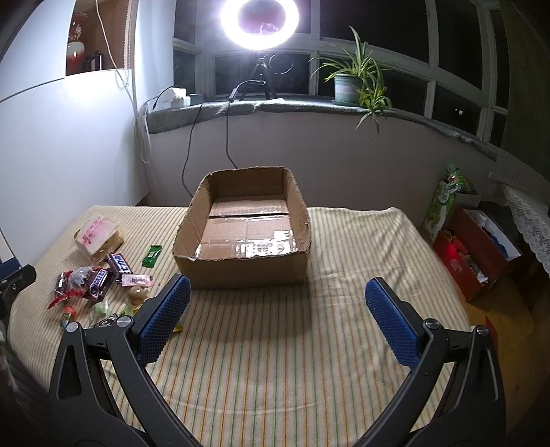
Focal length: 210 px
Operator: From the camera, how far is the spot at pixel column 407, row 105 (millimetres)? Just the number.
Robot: 1149
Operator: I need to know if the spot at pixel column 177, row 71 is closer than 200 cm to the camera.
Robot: Yes.
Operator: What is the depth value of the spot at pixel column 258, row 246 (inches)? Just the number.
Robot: 12.9
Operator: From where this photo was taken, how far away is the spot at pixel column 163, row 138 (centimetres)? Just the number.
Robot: 64.4
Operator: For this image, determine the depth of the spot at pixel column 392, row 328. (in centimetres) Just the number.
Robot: 7.2
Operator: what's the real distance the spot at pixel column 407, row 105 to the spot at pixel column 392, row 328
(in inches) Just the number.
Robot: 64.2
